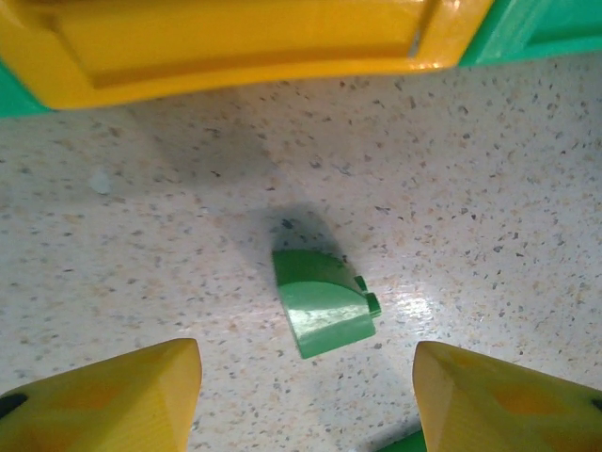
Looking at this photo, would you say the curved green lego is nearer to the camera than the spot at [370, 371]? True or false? Write n/a for anything that's not in the picture.
Answer:
True.
